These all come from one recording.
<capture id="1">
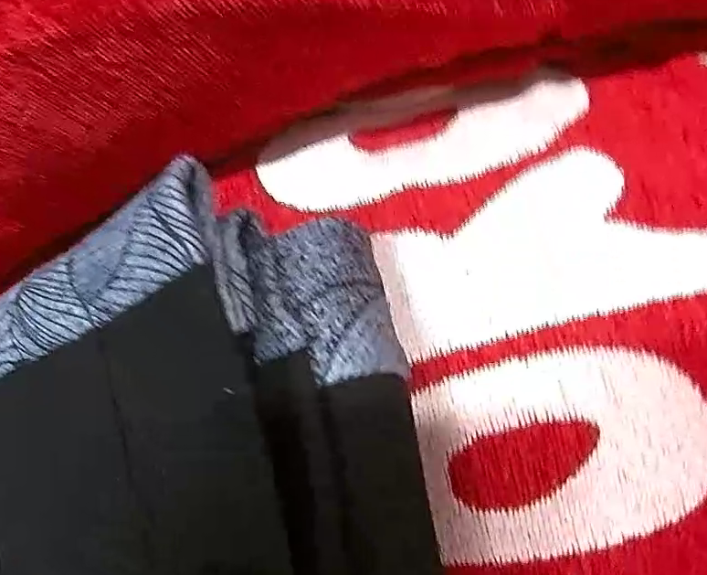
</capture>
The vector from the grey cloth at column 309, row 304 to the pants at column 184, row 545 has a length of 7.1 centimetres.
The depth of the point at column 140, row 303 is 14.1 centimetres.
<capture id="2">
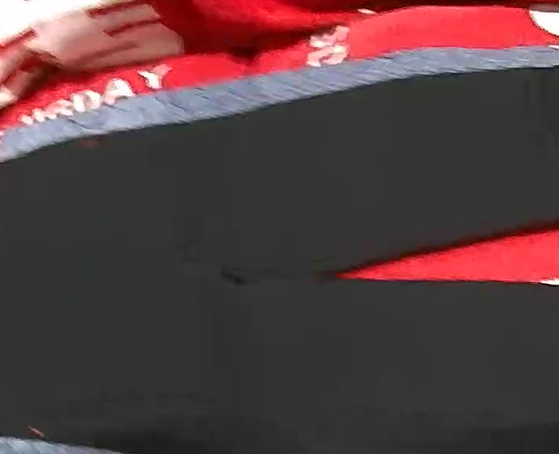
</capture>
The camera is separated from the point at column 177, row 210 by 36.7 centimetres.
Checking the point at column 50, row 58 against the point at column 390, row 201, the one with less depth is the point at column 390, row 201.
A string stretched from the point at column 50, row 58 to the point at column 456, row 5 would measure 39.3 centimetres.
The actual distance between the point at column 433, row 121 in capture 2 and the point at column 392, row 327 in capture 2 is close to 15.4 centimetres.
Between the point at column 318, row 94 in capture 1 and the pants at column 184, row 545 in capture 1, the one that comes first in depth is the pants at column 184, row 545 in capture 1.
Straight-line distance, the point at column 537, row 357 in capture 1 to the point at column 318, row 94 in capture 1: 12.1 centimetres.
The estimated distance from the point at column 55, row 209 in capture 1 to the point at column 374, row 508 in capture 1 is 18.9 centimetres.
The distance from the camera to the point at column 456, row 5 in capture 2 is 40.3 centimetres.
